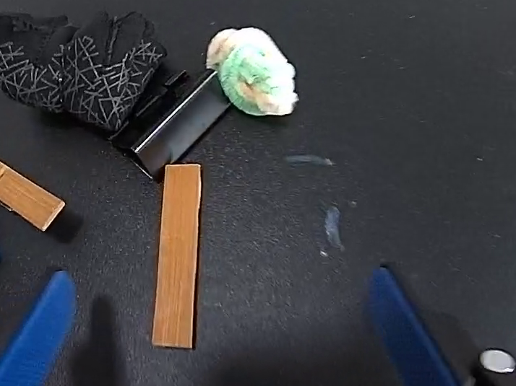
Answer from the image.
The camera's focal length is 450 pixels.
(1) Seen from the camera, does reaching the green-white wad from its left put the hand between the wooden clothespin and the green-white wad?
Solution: Yes.
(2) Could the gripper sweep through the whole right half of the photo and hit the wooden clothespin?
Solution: No.
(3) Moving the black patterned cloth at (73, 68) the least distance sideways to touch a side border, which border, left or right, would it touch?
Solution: Left.
